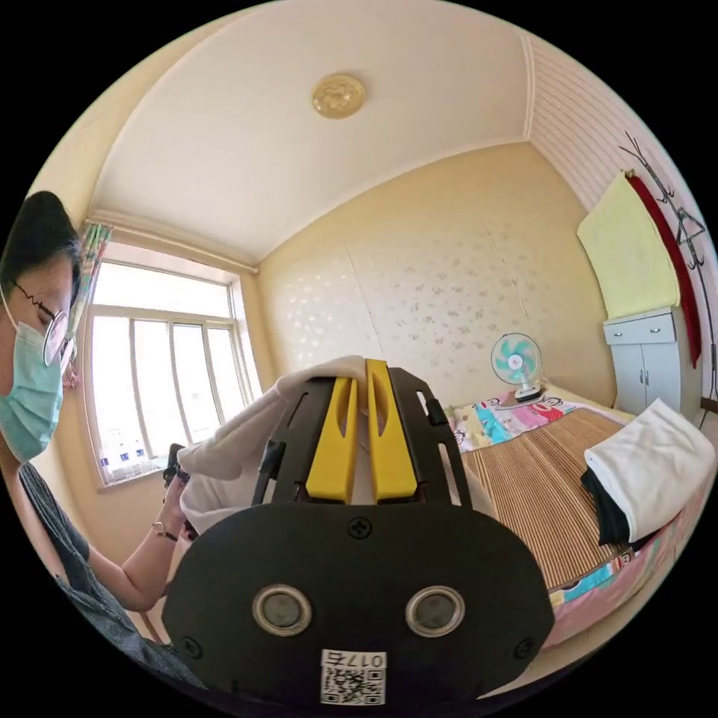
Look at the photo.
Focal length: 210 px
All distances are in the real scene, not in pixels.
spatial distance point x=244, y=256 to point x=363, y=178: 208 centimetres
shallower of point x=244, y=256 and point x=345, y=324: point x=345, y=324
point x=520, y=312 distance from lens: 155 centimetres
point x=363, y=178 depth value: 191 centimetres
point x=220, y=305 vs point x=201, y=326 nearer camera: point x=201, y=326
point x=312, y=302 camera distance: 251 centimetres
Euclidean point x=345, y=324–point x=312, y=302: 58 centimetres
